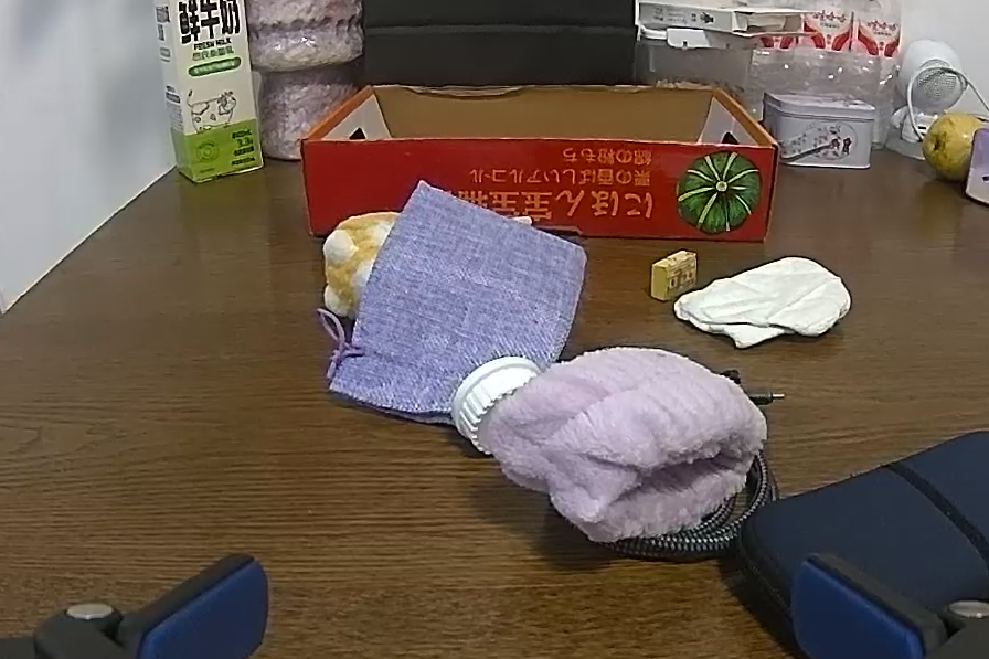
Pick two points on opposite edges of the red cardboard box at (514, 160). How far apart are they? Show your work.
True size ≈ 32.2 cm
Edges: (302, 158), (775, 164)
Size in the image = √((775 − 302)² + (164 − 158)²) = 473 px
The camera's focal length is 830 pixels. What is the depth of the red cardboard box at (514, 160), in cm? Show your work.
Depth = focal length × true size / size in the image = 830 × 32.2 / 473 = 56.5 cm
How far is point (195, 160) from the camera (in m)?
0.707
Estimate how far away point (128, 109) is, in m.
0.845
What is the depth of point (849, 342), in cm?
42.9
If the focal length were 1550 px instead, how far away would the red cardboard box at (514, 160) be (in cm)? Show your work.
Depth = focal length × true size / size in the image = 1550 × 32.2 / 473 = 105.5 cm
